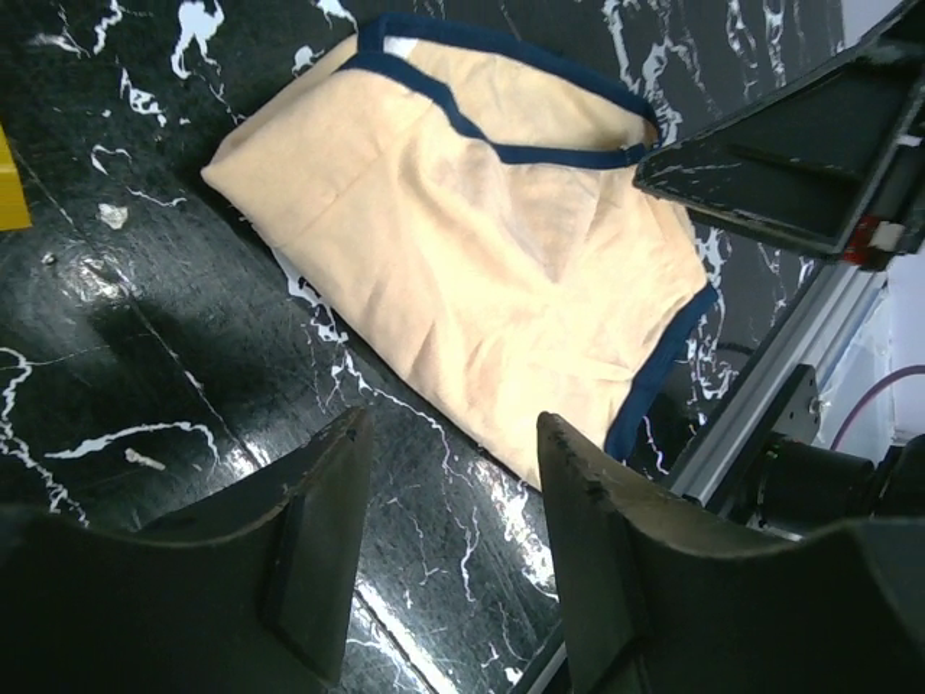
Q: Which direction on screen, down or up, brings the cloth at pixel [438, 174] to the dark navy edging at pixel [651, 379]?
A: down
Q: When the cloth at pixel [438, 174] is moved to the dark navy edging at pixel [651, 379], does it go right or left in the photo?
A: right
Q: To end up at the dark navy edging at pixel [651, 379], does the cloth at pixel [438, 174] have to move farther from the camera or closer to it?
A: farther
